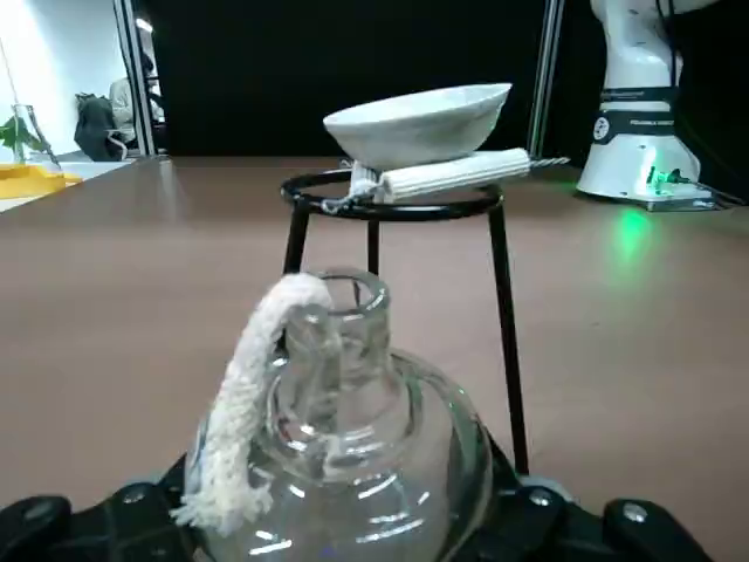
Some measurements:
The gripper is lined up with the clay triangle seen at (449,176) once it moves 3.2 cm right and 8.7 cm up.
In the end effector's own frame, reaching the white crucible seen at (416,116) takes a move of 2.0 cm right, 10.4 cm up and 0.5 cm back.
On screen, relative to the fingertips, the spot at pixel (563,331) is higher.
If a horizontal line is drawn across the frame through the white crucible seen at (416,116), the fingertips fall below it.
